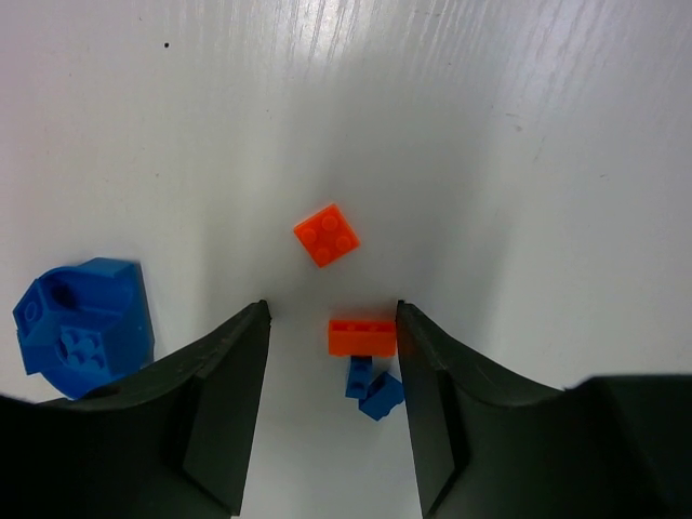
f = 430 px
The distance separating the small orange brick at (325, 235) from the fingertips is 2.9 cm.
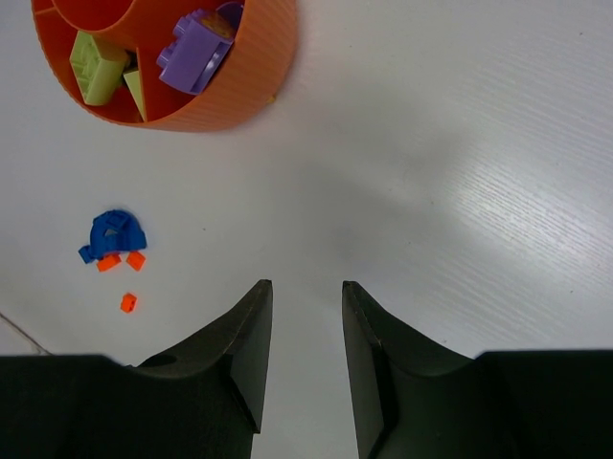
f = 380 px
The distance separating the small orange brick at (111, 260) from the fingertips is 28.1 cm.
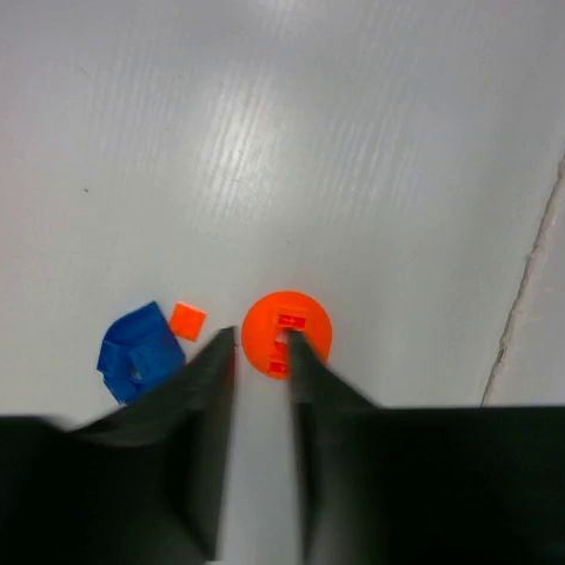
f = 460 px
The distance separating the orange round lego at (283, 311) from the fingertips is 8.3 cm.
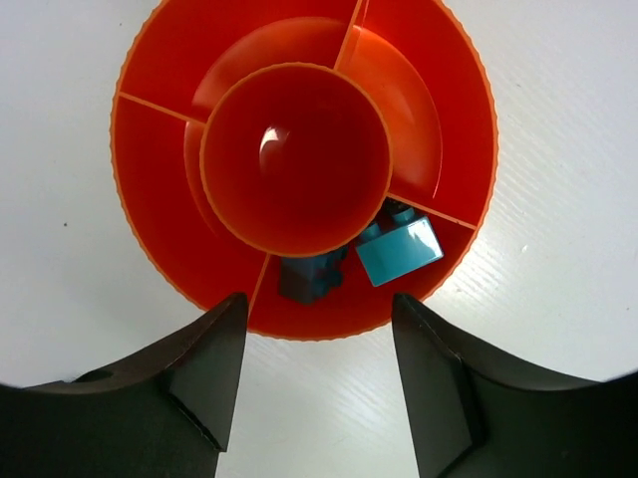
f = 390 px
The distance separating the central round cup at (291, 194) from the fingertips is 5.9 cm.
